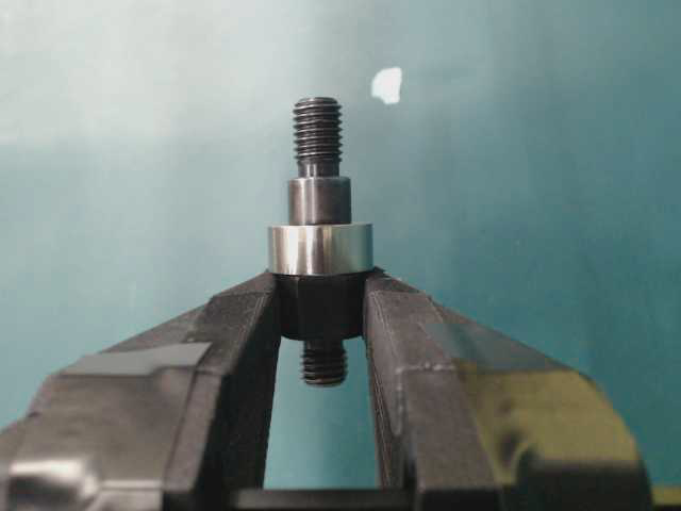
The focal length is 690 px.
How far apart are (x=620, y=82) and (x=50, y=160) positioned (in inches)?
8.57

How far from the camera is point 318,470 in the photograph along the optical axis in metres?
0.220

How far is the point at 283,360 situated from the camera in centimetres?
23.3

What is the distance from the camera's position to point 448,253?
0.785 feet

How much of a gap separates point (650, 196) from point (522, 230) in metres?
0.046

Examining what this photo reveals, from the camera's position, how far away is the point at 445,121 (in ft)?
0.841

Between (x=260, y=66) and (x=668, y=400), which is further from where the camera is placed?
(x=260, y=66)

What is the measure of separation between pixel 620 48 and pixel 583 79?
0.062 ft

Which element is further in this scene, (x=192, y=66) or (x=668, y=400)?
(x=192, y=66)

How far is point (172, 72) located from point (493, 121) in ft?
0.419

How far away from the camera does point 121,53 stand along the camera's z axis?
0.283 meters

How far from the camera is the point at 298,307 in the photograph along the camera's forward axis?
0.148 meters

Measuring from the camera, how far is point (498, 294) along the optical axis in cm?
23.3

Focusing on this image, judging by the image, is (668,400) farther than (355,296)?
Yes

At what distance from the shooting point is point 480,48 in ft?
0.867

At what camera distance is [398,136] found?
0.257m

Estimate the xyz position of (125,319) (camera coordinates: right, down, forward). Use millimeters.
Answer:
(-74, 19, 243)

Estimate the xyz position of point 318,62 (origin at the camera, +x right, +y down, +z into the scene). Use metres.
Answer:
(-0.007, -0.080, 0.272)

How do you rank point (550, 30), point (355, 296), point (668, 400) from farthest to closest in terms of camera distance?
point (550, 30) → point (668, 400) → point (355, 296)

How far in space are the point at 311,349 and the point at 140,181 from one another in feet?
0.450

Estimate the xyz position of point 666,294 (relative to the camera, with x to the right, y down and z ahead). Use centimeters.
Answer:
(10.9, 0.9, 22.7)

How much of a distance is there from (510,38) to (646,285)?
0.349 feet

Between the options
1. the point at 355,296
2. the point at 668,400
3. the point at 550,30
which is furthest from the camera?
the point at 550,30
